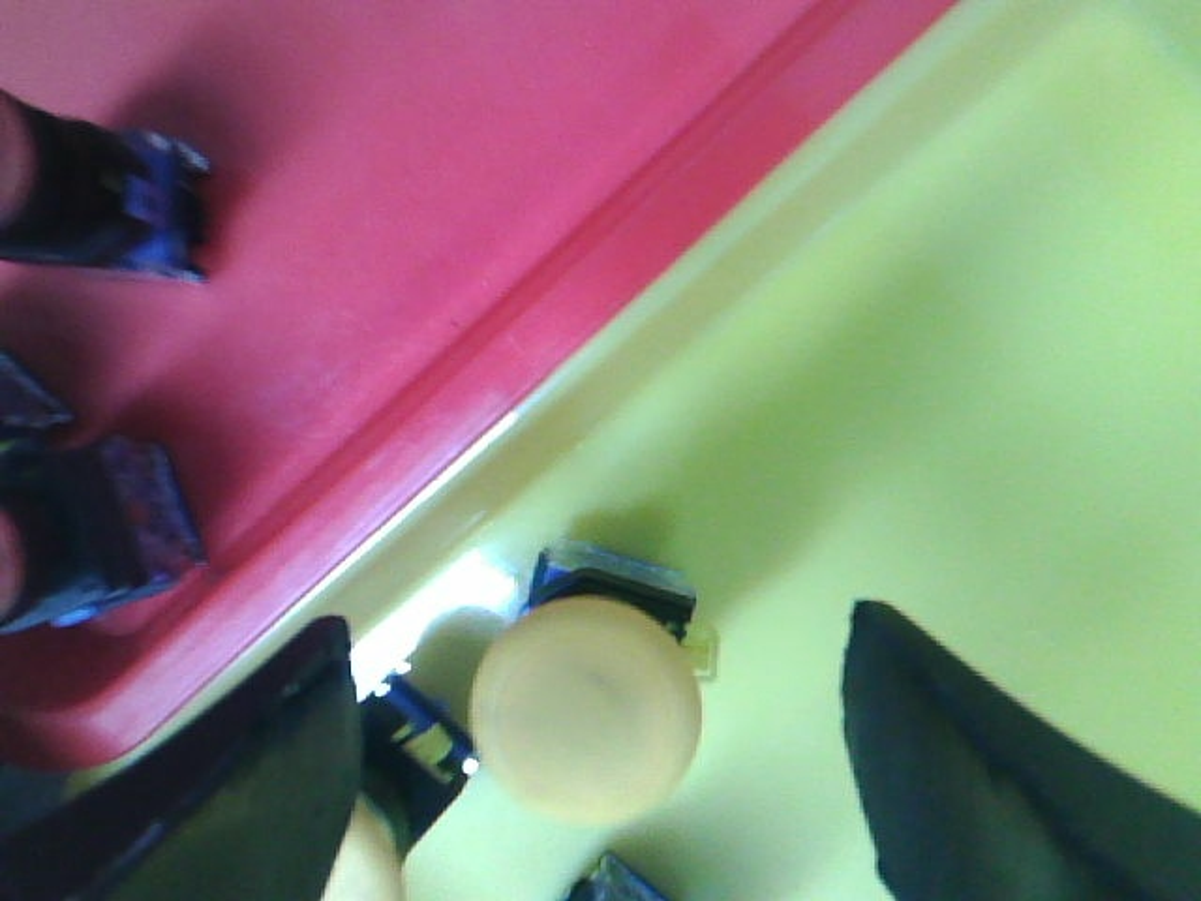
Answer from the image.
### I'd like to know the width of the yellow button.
About 39 mm.

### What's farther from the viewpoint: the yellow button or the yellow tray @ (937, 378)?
The yellow tray.

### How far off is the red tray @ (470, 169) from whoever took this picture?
About 223 mm.

